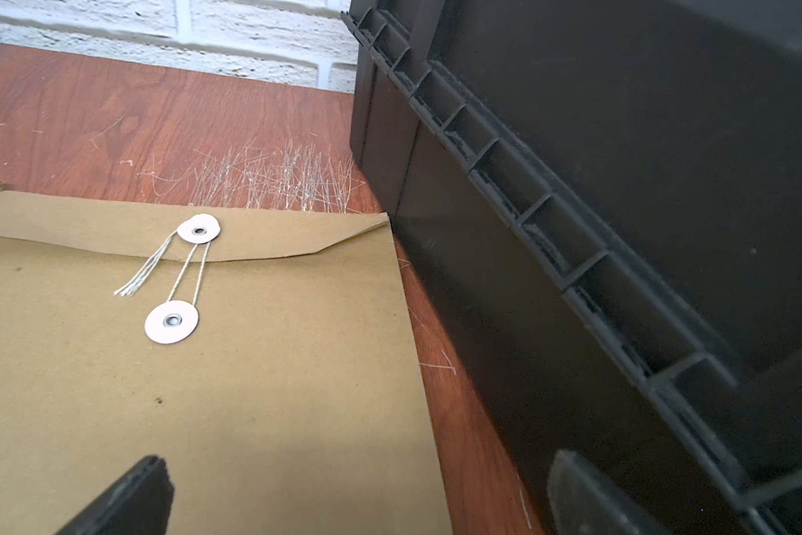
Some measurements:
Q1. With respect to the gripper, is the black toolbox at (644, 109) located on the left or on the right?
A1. right

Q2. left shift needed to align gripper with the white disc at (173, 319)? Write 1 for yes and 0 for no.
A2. 1

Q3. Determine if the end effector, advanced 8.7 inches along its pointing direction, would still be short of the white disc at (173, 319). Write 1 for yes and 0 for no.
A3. 0

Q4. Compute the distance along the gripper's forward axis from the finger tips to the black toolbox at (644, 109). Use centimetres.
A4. 4.6 centimetres

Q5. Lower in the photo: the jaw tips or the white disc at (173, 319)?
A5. the jaw tips

